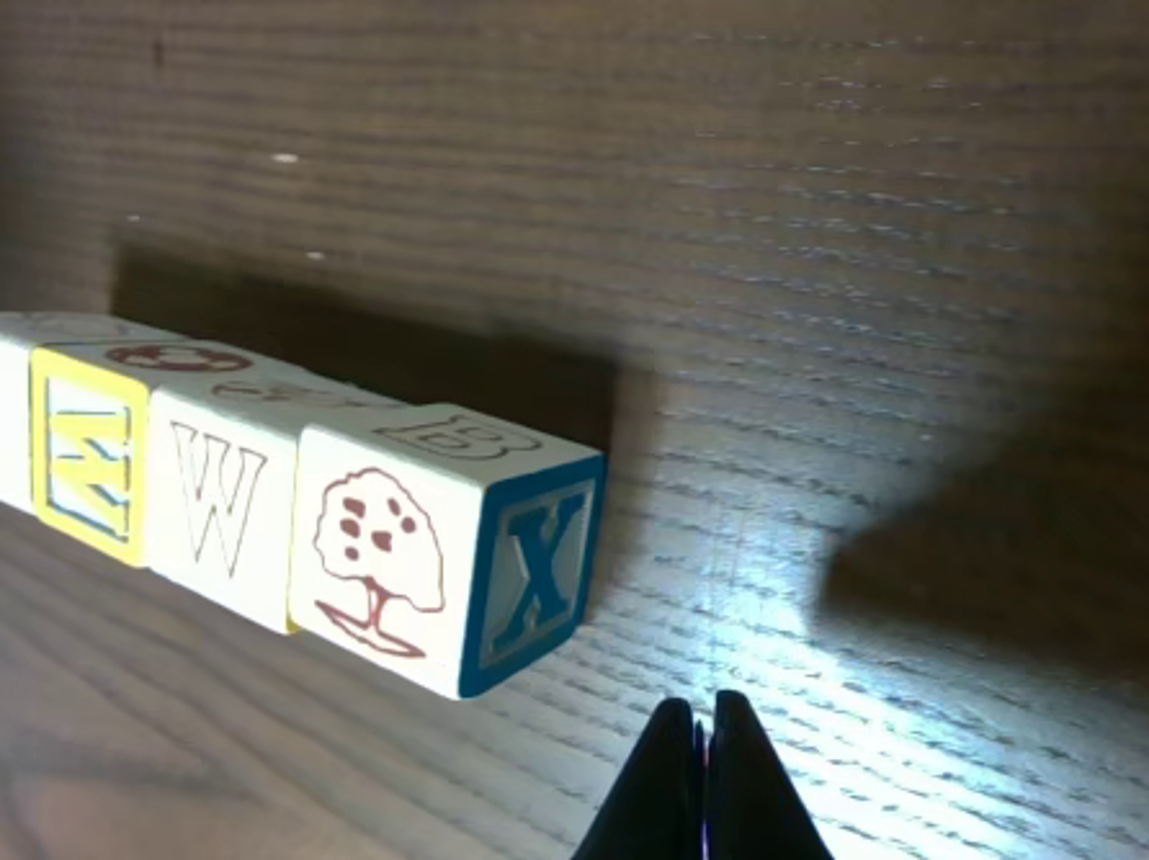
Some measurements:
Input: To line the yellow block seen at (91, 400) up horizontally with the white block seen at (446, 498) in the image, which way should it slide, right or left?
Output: right
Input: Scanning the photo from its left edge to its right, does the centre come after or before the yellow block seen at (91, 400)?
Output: after
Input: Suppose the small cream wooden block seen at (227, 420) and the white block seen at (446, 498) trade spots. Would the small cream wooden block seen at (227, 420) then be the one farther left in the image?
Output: no
